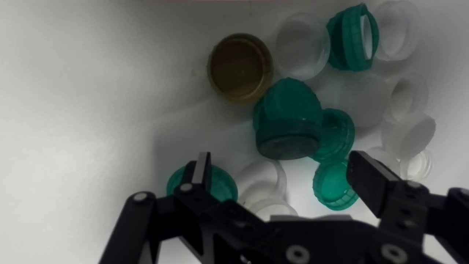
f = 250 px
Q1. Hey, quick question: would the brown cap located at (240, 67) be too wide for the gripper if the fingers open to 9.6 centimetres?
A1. no

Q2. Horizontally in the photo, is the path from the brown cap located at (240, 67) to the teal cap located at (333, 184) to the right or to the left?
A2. right

